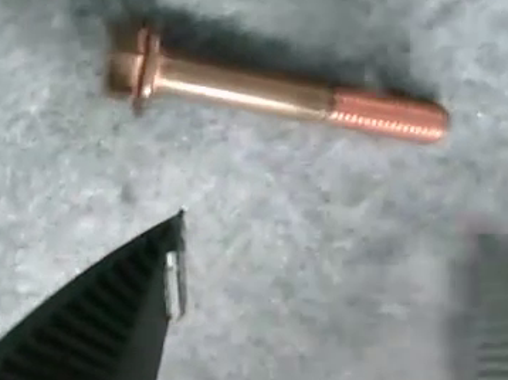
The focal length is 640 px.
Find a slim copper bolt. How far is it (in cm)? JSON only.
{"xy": [144, 71], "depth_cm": 12.9}
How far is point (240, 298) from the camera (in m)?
0.165
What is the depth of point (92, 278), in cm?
11.0
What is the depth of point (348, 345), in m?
0.172
